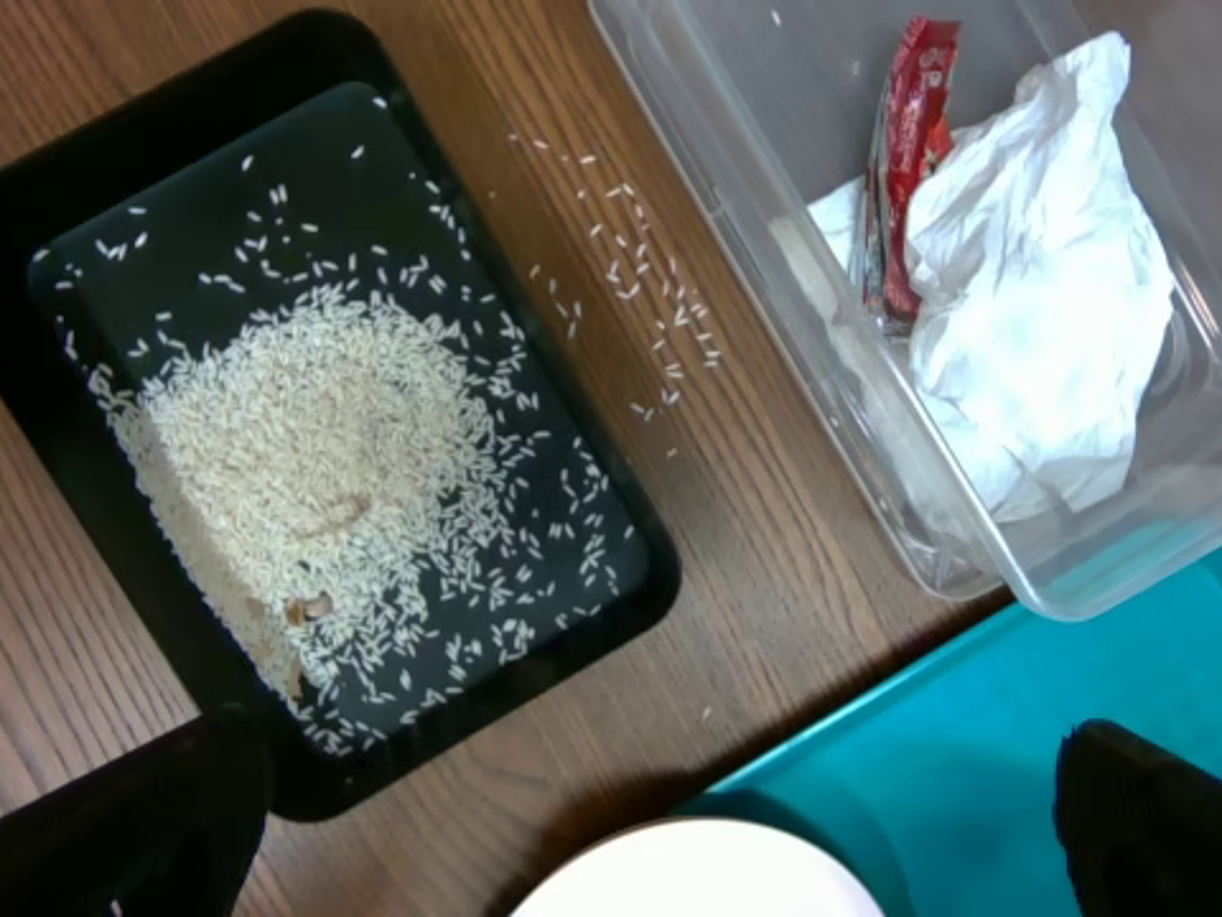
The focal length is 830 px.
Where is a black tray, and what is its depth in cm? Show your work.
Position in the image: (299, 92)
Edge pixels: (123, 110), (488, 723)
Apparent size = √((488 - 123)² + (723 - 110)²) = 713 px
Actual size ≈ 28.6 cm
Distance from the camera = focal length × actual size / apparent size = 830 × 28.6 / 713 = 33.3 cm
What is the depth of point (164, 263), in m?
0.339
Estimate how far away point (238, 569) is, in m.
0.341
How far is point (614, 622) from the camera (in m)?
0.356
